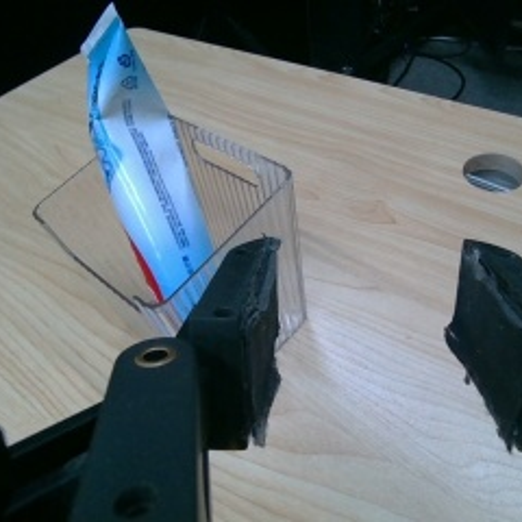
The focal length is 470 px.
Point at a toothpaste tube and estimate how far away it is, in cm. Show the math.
Position in the image: (140, 157)
Opposite edges: (100, 165), (176, 139)
Size in the image = sqrt((176 - 100)^2 + (165 - 139)^2) = 80 px
Actual size: about 4.3 cm
Depth = focal length * actual size / size in the image = 470 * 4.3 / 80 = 25.3 cm
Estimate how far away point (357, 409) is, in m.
0.265
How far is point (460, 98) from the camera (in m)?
1.626
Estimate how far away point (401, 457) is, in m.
0.245
